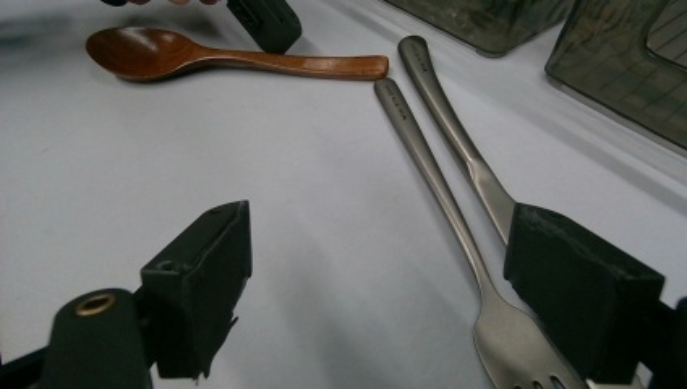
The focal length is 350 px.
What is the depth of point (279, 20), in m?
0.200
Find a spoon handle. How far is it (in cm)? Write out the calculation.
Location: (339, 68)
Opposite edges: (202, 60), (387, 68)
Span in pixels = √((387 - 202)² + (68 - 60)²) = 185 px
Real span ≈ 11.2 cm
Distance = focal length · real span / span in pixels = 350 · 11.2 / 185 = 21.2 cm
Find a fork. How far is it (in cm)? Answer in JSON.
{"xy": [524, 362], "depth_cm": 10.4}
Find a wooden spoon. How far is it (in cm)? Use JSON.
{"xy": [146, 54], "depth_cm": 21.8}
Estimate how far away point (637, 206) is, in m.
0.138
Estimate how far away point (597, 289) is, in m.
0.065
